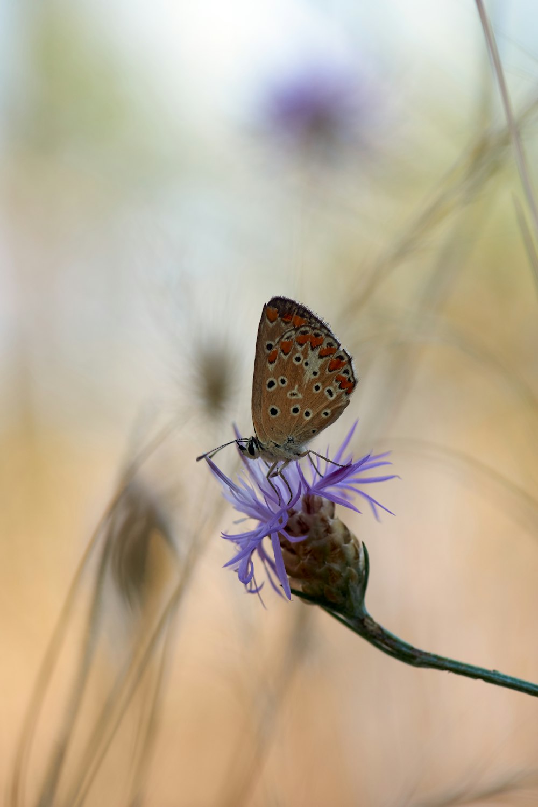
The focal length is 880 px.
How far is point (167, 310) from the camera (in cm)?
13.1
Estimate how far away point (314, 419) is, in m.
0.09
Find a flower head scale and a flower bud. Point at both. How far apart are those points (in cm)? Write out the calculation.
Flower head scale: at (284, 508), depth ≈ 8.6 cm
Flower bud: at (324, 555), depth ≈ 8.5 cm
Offset across the image ≈ 0.6 cm
Depth offset = 8.6 - 8.5 = 0.1 cm
Straight-line distance = √(offset across the image² + depth offset²) = √(0.6² + 0.1²) = 0.6 cm
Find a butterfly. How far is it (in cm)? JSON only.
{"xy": [294, 384], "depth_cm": 9.0}
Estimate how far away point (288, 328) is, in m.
0.09
